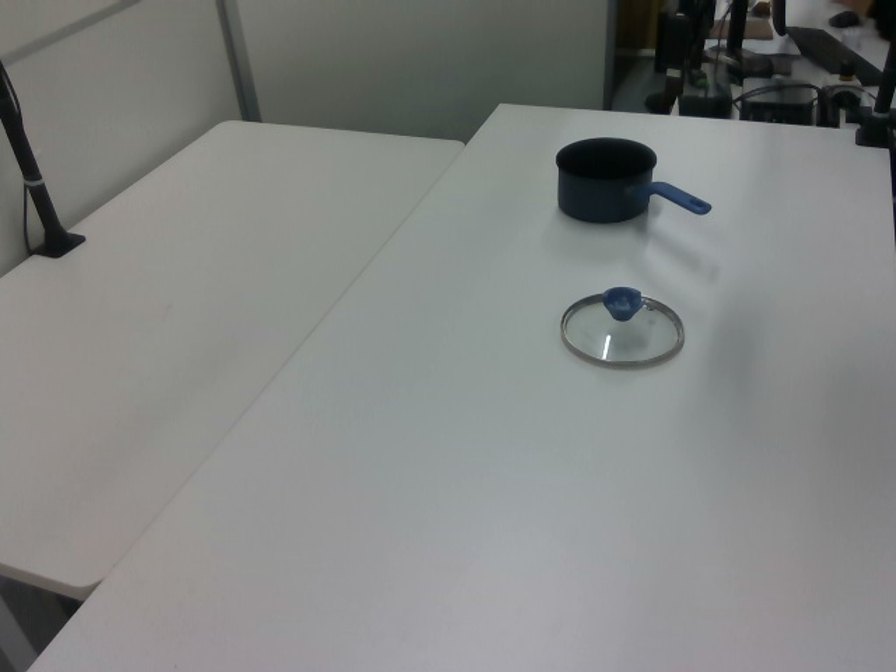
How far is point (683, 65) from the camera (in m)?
1.019
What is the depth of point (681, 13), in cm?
101.7
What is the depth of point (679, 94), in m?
1.062
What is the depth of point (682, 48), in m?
1.005
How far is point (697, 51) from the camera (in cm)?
111.3
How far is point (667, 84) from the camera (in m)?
1.055
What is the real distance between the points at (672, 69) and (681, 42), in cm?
4.1
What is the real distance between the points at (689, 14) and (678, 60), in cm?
5.5
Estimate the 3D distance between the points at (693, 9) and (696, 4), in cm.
0.9
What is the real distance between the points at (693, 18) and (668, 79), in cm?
7.4
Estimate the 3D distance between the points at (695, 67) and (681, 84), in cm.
9.4
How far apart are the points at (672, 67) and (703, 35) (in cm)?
11.0
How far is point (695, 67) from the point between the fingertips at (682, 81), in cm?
4.4
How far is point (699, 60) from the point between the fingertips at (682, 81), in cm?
4.7
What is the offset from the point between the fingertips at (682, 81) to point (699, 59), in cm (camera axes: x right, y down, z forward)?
2.7, -3.5, 1.7
